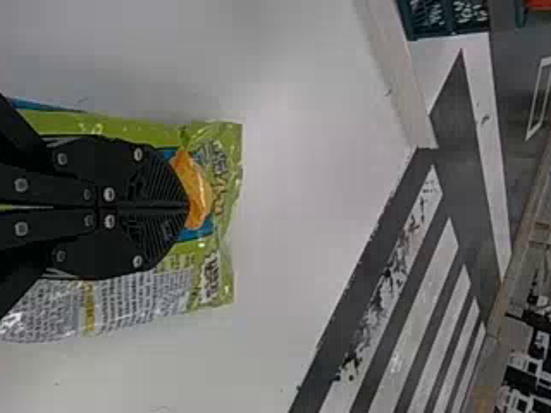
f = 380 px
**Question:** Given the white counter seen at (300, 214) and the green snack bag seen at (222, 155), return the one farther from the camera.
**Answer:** The white counter

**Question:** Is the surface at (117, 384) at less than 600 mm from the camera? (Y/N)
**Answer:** Y

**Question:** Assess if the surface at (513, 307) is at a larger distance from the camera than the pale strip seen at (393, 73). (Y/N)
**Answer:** Y

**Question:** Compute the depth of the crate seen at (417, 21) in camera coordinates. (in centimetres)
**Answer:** 54.6 cm

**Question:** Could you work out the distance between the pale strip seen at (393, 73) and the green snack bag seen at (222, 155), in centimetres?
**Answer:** 34.3 cm

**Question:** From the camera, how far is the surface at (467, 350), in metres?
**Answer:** 4.719 m

